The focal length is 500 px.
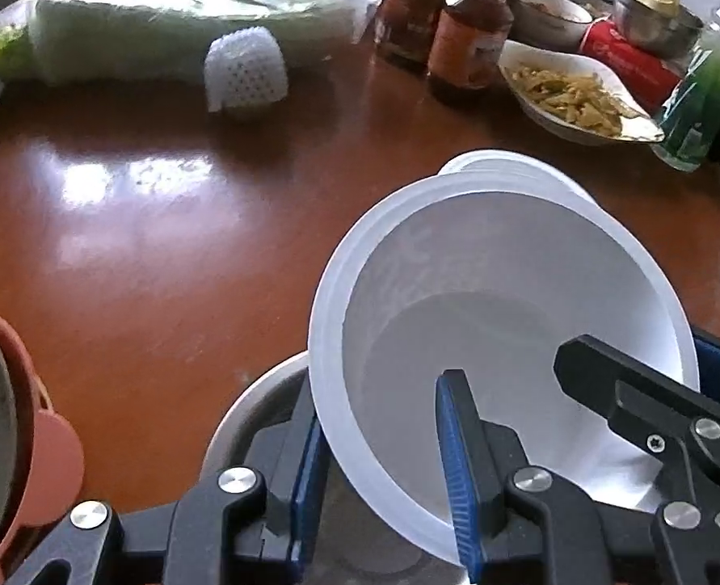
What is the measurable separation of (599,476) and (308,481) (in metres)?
0.09

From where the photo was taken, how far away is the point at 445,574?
19.3 cm

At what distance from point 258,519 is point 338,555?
0.452 feet

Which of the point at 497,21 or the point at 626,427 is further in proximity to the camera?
the point at 497,21

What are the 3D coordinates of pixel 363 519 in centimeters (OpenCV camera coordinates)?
(0.0, 10.2, 20.5)

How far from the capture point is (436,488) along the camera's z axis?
14.0 cm

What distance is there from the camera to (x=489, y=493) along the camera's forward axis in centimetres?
7.7

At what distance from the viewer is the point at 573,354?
124mm

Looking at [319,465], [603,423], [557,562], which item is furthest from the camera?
[603,423]

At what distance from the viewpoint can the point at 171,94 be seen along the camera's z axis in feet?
1.20

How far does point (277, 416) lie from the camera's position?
190 millimetres

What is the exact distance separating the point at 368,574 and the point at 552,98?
420 mm

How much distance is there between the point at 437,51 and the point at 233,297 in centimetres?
27.9

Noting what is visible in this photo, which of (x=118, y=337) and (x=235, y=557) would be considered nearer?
(x=235, y=557)

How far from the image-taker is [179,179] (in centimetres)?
31.1

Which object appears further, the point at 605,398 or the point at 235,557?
the point at 605,398

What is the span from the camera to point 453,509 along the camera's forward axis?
0.09 m

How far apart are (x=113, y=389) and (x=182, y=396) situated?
0.04m

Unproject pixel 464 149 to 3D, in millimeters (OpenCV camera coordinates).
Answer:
(83, -114, 378)

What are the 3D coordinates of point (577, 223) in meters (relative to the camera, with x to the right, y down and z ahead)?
(0.065, -0.020, 0.138)

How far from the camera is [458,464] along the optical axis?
87 millimetres

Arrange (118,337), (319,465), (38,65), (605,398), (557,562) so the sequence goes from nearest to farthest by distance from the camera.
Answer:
(557,562) < (319,465) < (605,398) < (118,337) < (38,65)

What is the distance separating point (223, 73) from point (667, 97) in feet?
1.50
